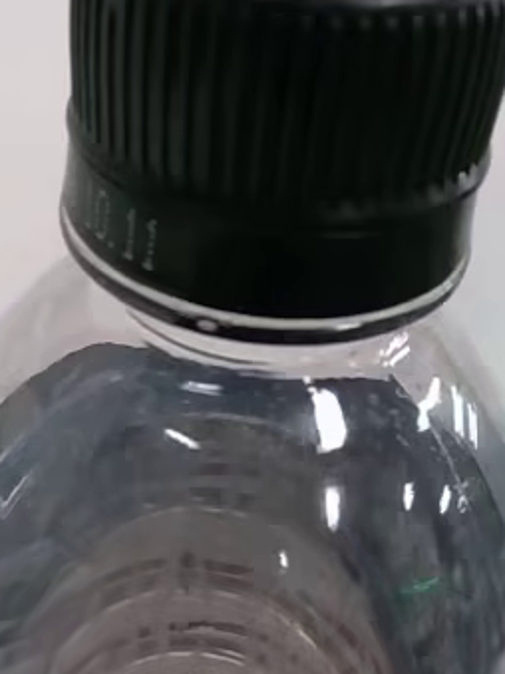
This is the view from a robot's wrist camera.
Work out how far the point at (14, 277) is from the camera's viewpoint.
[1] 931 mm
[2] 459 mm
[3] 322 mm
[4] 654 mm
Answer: 3
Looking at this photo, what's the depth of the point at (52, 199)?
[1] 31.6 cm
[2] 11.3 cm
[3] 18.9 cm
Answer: 1
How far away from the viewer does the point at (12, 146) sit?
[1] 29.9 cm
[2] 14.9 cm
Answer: 1
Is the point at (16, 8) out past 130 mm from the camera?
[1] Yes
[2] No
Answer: 1
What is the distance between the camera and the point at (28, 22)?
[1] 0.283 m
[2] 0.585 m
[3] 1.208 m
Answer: 1
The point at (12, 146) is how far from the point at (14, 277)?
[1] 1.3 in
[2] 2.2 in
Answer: 2
